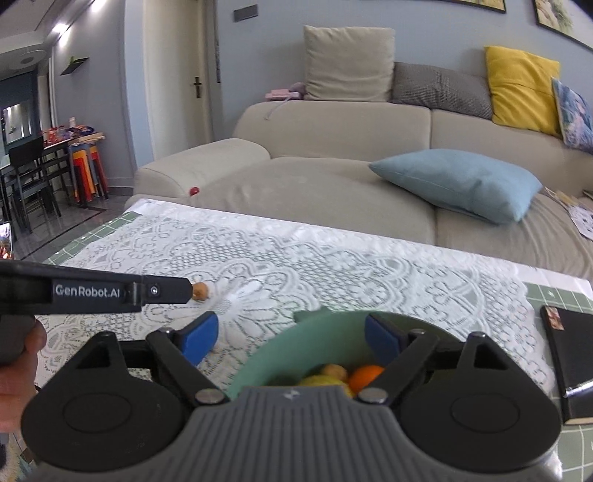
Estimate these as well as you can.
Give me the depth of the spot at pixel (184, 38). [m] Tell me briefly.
About 2.13 metres from the camera.
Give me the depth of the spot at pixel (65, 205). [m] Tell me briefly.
About 2.47 metres from the camera.
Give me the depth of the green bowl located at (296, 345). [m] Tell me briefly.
About 0.22 metres from the camera.
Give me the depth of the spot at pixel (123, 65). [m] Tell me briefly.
About 1.65 metres from the camera.
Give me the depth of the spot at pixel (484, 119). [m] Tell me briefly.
About 0.90 metres from the camera.
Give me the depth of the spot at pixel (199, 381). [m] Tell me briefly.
About 0.06 metres from the camera.
